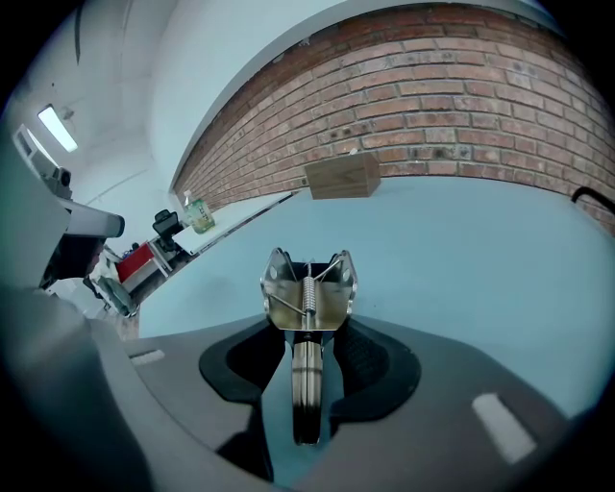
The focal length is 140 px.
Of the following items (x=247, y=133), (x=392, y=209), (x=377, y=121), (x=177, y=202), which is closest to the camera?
(x=392, y=209)

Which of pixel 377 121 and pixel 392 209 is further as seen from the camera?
pixel 377 121

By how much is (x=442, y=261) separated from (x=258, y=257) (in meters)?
0.260

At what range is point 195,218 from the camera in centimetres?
51.9

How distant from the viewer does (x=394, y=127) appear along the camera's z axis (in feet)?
1.237

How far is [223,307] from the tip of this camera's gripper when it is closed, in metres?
0.109

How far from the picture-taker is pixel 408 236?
17.2 cm

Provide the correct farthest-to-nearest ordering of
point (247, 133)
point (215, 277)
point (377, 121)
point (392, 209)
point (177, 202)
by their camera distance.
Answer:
1. point (177, 202)
2. point (247, 133)
3. point (377, 121)
4. point (392, 209)
5. point (215, 277)

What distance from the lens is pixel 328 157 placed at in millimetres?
571

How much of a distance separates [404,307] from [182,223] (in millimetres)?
3224

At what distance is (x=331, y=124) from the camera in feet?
1.582

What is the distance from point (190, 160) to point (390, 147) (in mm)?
1904

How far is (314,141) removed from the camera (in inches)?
21.99

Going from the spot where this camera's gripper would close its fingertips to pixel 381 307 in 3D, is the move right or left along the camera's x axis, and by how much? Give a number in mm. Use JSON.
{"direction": "right", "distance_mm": 67}

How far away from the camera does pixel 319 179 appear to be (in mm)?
405

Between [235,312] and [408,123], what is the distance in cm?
66.8

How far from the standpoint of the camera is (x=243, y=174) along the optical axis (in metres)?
0.910

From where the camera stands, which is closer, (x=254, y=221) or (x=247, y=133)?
(x=254, y=221)

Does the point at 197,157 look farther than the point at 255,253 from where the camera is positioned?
Yes

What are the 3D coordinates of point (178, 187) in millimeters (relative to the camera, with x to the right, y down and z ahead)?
(-2313, -972, 1956)

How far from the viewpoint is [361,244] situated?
0.622 ft

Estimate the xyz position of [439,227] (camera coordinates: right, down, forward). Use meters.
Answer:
(0.191, -0.022, 0.167)

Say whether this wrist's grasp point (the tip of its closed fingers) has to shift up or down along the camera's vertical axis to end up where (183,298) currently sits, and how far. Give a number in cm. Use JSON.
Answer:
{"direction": "down", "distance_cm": 4.0}

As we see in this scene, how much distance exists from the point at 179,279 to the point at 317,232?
31.8 centimetres

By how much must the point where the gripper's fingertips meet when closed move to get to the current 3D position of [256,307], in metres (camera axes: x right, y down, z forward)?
(-0.050, 0.017, 0.038)

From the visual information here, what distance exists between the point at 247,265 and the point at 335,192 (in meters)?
0.308

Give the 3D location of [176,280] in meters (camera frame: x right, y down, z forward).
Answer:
(-0.295, 0.084, 0.250)
